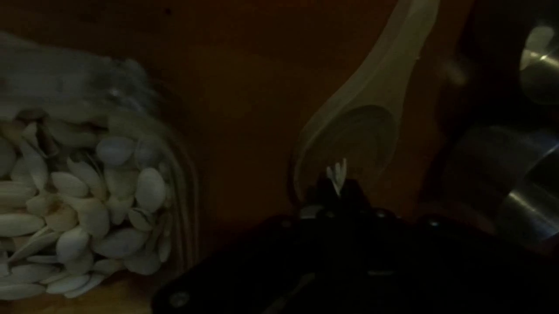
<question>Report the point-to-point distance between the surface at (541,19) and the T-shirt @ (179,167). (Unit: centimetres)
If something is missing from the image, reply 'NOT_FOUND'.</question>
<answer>NOT_FOUND</answer>
<question>What distance separates the surface at (265,50) from the surface at (391,96)? (Unit: centimetres)</question>
<answer>6.8 centimetres</answer>
<question>Estimate the camera's range to the surface at (2,271). (Unit: centimetres)</question>
<answer>13.2 centimetres</answer>
